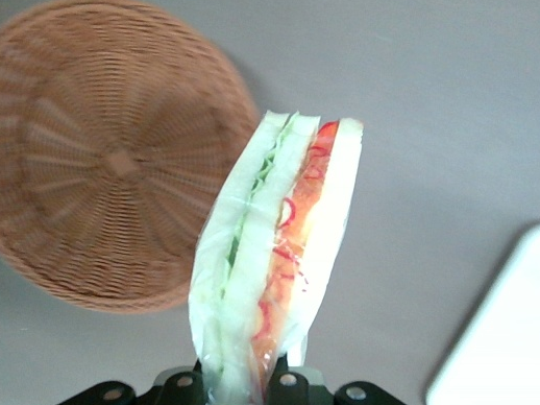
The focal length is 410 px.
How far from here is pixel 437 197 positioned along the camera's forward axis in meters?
0.414

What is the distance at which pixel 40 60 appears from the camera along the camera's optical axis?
1.255 feet

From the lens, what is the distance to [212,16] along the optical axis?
0.390 meters

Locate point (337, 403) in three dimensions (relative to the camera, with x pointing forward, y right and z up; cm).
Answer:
(10.6, 1.8, -5.4)

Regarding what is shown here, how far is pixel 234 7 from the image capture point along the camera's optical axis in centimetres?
38.7

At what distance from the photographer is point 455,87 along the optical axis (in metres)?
0.390

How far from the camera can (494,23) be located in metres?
0.376

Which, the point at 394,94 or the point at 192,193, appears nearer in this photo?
the point at 394,94

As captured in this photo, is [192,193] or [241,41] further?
[192,193]

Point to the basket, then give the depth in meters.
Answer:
(99, 149), 0.420 meters

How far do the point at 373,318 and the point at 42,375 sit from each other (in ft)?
1.339

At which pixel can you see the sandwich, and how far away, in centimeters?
[276,264], 12.8 centimeters

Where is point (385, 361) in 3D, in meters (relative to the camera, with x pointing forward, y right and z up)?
(0.460, 0.134, -0.185)

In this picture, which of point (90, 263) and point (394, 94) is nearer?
point (394, 94)

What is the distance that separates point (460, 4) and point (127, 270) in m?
0.417

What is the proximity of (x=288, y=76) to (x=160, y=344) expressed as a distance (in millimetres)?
334

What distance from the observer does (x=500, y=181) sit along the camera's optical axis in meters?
0.406

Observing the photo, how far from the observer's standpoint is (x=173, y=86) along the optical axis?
39.9 centimetres

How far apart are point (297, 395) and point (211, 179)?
1.065ft
